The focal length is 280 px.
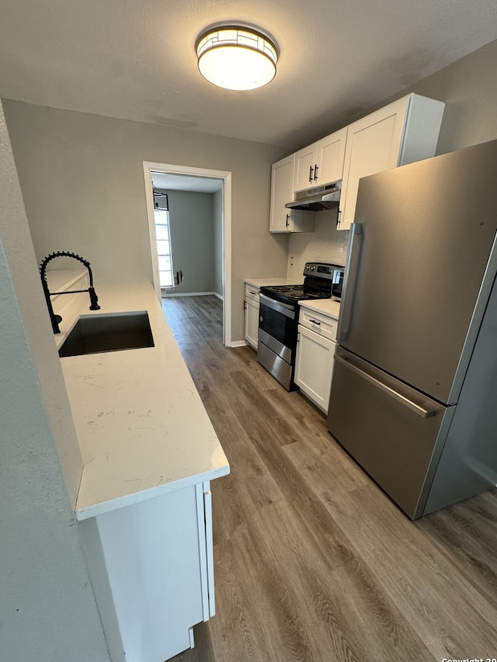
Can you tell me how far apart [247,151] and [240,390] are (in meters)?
2.71

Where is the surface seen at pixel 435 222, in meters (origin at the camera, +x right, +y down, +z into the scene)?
(0.84, -0.48, 1.24)

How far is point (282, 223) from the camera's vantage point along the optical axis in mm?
3256

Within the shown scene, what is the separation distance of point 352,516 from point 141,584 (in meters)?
1.17

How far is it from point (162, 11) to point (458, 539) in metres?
3.08

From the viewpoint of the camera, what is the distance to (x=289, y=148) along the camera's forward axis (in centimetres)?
335

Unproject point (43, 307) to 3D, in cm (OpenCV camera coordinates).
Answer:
(-37, -4, 51)

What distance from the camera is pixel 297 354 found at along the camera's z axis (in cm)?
257

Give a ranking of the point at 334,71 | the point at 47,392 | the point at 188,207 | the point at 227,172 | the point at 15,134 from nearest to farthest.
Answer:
the point at 47,392
the point at 334,71
the point at 15,134
the point at 227,172
the point at 188,207

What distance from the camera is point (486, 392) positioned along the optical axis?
4.30 ft

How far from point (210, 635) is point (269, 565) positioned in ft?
1.12

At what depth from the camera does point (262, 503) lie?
61.8 inches

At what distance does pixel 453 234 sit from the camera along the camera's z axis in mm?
1172

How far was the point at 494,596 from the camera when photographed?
45.5 inches

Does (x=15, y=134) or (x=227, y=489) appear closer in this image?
(x=227, y=489)

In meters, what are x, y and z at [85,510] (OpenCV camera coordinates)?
(-0.31, 0.35, 0.53)

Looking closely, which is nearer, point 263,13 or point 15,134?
point 263,13

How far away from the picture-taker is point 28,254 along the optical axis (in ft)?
1.51

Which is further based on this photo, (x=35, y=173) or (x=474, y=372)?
(x=35, y=173)

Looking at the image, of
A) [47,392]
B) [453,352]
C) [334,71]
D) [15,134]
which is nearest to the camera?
[47,392]

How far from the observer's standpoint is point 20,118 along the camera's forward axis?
2.46 meters

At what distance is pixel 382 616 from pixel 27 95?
4073 millimetres

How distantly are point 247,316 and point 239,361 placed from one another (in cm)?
68
